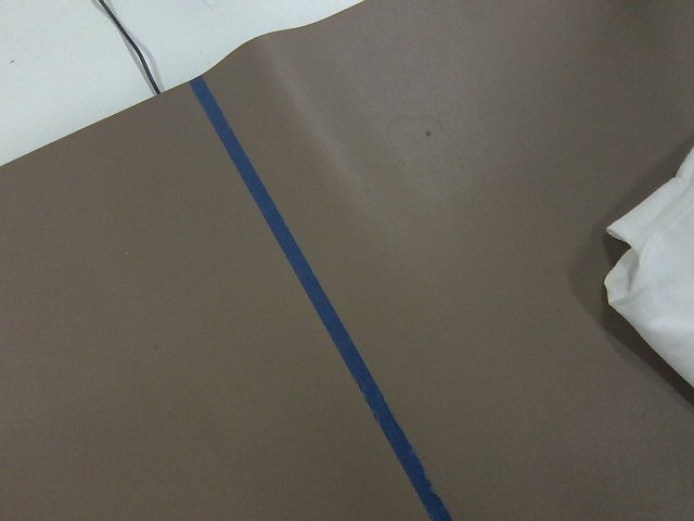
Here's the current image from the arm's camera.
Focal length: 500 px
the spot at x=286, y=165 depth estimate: 33.7 centimetres
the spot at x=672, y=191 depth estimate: 33.5 centimetres
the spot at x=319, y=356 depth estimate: 30.4 centimetres
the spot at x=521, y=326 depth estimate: 31.1 centimetres
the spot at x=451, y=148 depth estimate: 34.4 centimetres
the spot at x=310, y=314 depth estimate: 31.0 centimetres
